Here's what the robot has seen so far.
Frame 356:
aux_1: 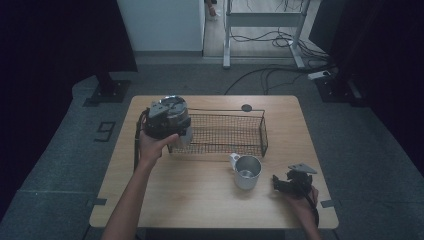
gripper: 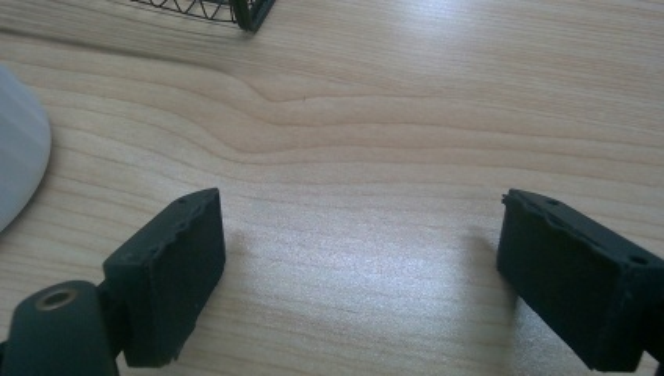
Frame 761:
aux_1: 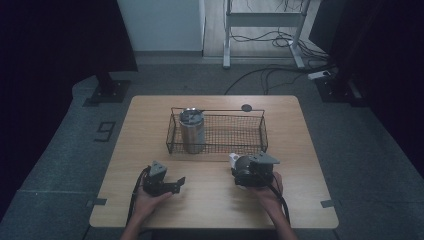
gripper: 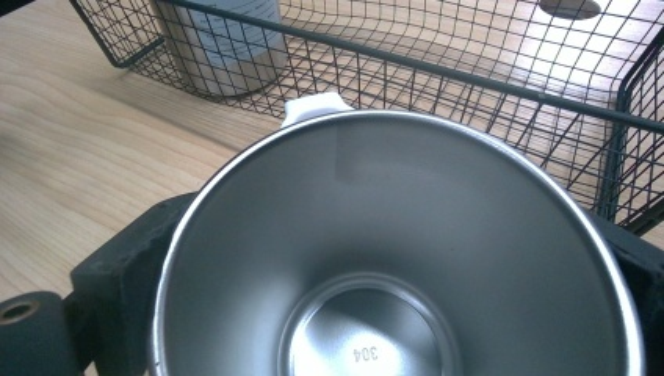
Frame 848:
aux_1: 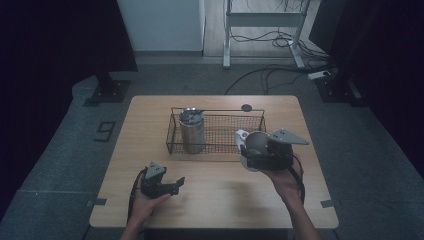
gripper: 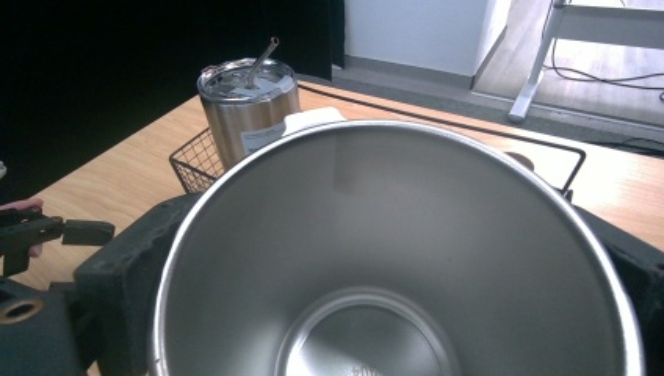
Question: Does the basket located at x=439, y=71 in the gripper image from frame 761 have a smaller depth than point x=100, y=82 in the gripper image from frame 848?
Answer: yes

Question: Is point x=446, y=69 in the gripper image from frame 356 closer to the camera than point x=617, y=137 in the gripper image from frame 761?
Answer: yes

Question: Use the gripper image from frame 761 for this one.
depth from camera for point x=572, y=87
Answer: 246 mm

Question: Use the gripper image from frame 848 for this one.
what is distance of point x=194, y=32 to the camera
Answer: 1309 mm

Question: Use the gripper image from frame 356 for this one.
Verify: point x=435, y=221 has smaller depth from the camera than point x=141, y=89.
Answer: yes

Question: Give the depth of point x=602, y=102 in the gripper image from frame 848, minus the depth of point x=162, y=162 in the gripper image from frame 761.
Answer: 1401 mm

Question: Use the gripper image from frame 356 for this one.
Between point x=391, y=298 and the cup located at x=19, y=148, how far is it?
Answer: 124 mm

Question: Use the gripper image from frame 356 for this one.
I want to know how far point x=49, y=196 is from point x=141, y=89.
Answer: 52 mm

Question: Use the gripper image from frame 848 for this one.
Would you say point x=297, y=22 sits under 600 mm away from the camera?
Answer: no

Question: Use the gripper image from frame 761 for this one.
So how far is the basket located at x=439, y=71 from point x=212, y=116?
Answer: 175 mm

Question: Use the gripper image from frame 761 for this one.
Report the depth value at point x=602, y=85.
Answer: 243 mm

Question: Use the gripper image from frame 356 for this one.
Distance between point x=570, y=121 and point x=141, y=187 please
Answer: 160 mm

